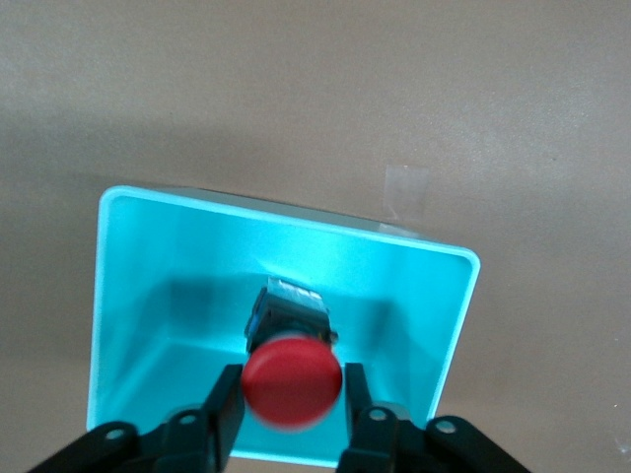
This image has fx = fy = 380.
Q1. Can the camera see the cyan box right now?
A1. yes

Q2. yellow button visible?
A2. no

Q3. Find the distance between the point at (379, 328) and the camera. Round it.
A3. Roughly 9 inches.

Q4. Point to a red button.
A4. (291, 382)

